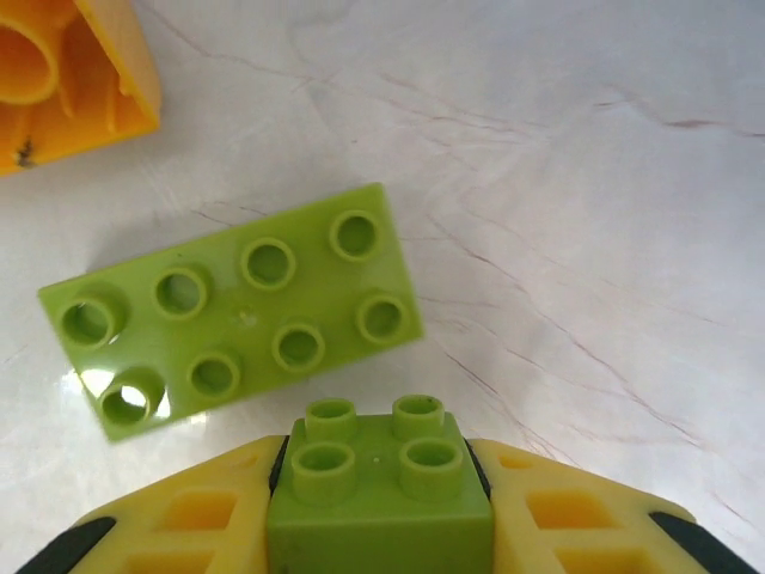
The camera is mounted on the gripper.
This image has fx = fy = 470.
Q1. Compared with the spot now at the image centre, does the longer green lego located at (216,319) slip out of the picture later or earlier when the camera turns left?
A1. Later.

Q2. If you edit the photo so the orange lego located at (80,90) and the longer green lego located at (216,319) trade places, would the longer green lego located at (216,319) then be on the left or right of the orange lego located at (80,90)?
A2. Left.

